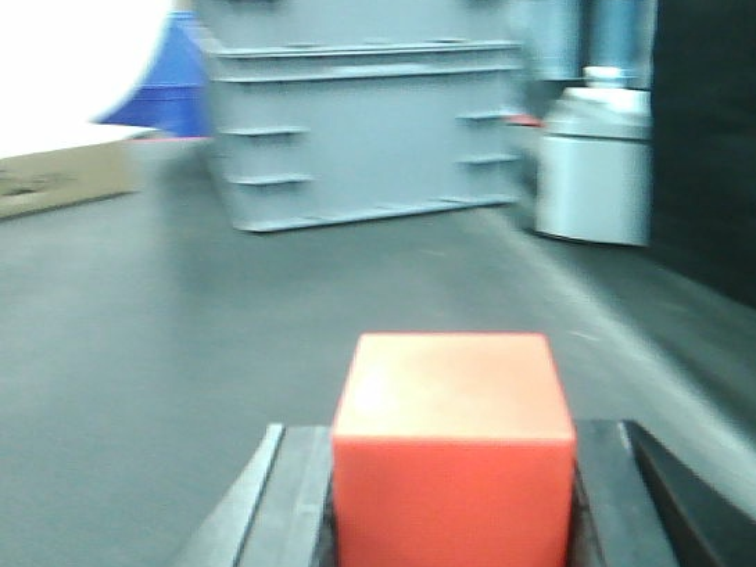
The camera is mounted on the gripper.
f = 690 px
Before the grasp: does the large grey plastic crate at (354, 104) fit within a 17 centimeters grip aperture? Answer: Nope.
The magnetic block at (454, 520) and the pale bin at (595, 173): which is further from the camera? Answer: pale bin
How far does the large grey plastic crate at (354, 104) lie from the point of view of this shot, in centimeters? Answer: 90.4
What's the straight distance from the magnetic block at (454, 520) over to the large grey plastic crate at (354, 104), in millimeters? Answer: 859
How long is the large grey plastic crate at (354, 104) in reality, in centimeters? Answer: 39.9
